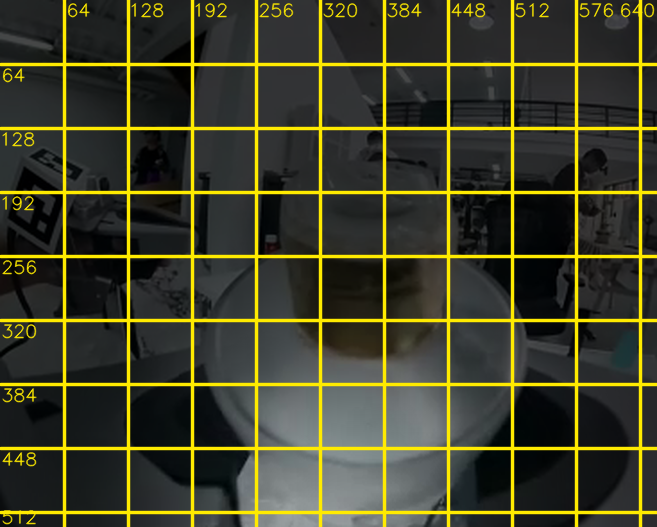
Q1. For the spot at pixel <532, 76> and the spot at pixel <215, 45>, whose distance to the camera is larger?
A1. the spot at pixel <532, 76>

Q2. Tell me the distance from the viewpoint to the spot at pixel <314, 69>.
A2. about 2.86 m

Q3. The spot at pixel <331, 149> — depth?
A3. about 3.17 m

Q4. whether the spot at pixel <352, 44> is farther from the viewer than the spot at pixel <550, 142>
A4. yes

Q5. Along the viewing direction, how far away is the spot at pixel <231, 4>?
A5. about 1.51 m

